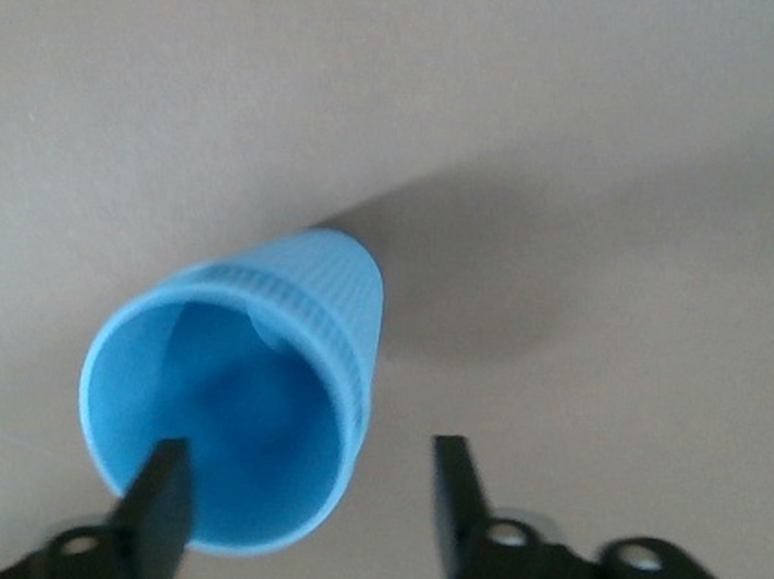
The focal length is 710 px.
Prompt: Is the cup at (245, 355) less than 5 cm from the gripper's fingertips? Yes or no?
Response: no

